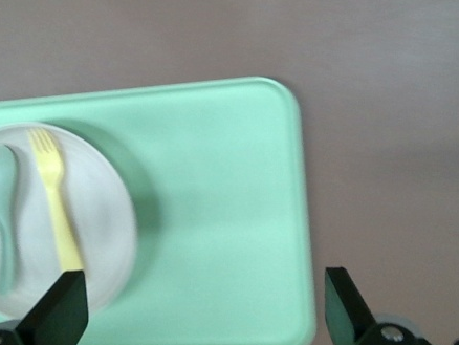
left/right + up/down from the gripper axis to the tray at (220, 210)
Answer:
right 0.1 centimetres, down 4.3 centimetres
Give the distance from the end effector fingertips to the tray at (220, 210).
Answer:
about 22.0 centimetres
